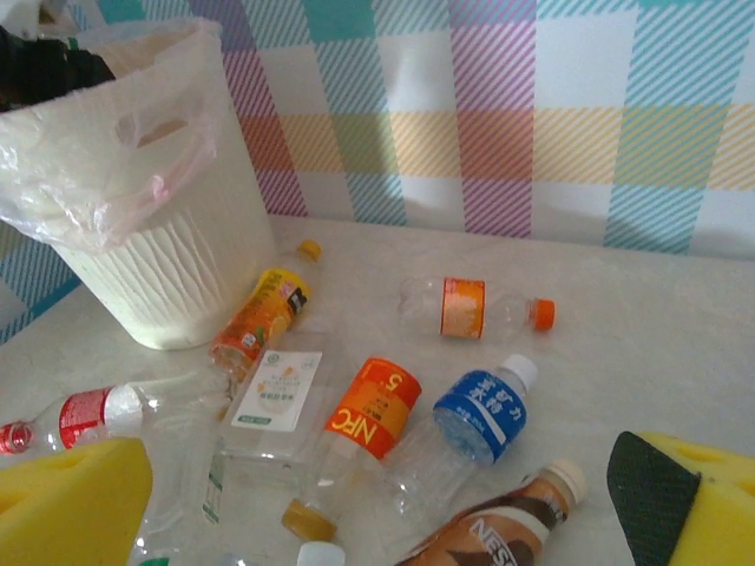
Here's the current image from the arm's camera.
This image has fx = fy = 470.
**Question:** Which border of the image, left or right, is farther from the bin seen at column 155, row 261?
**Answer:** Right

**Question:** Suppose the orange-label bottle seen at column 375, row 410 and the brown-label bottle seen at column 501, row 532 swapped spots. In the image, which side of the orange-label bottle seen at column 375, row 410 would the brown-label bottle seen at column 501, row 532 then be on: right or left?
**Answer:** Left

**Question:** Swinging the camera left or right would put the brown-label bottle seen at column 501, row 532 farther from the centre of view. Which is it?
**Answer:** Left

